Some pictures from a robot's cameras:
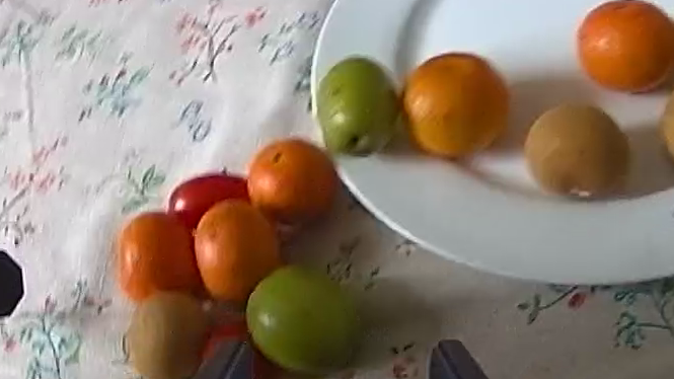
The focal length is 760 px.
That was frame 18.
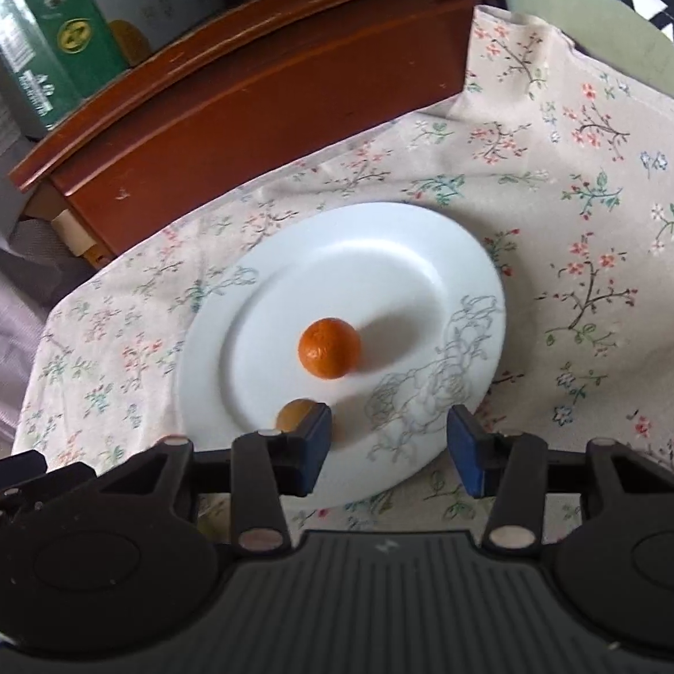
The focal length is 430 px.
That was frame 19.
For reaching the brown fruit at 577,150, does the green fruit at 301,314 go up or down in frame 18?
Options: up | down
up
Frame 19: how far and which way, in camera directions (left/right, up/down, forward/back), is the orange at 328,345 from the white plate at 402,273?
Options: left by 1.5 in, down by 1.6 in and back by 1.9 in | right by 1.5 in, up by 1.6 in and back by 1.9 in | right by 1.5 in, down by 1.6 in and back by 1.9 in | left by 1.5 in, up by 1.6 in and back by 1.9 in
left by 1.5 in, down by 1.6 in and back by 1.9 in
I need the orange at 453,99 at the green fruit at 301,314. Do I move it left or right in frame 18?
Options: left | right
left
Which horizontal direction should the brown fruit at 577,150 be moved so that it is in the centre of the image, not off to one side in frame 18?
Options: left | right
left
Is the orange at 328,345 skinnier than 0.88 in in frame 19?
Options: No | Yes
No
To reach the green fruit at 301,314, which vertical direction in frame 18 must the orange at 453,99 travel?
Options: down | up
down
